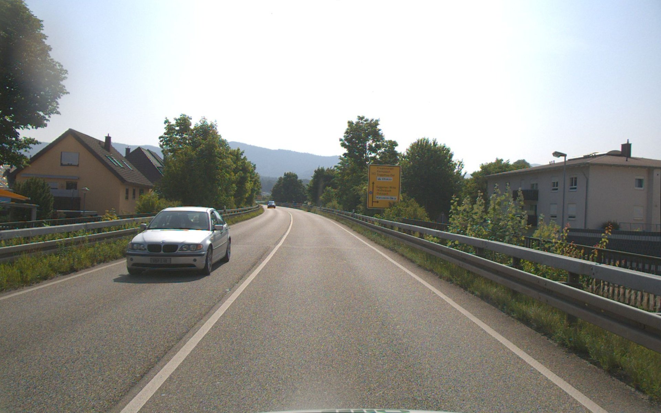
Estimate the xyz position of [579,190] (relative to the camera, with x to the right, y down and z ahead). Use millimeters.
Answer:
(23491, -1117, 53585)

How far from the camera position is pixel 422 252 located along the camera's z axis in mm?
14952

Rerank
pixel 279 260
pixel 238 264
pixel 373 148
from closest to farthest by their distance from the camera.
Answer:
1. pixel 238 264
2. pixel 279 260
3. pixel 373 148

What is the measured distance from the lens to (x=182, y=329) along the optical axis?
6815 millimetres

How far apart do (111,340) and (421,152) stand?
6663 centimetres

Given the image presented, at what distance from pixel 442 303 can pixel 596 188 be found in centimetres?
4913

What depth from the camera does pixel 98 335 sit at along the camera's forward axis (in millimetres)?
6493

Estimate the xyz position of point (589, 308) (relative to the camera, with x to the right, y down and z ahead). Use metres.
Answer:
(2.68, 1.06, 5.88)

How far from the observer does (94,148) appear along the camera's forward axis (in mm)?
52181

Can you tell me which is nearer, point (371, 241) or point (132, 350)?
point (132, 350)

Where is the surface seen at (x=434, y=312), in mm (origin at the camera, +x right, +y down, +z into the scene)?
(1446, 1522, 8108)

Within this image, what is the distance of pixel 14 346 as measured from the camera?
5944 millimetres

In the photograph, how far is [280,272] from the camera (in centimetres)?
1262

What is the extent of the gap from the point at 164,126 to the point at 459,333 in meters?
37.6

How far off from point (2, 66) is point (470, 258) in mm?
20384

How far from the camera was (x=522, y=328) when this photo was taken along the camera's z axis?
7.15 meters

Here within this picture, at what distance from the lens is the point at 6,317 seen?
747 cm

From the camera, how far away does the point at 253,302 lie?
8694mm

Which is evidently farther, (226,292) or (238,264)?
(238,264)

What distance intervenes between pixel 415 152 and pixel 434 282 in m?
60.7

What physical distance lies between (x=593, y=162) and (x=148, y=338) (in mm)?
52338

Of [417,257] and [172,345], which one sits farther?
[417,257]

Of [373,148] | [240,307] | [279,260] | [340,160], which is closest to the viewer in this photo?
[240,307]
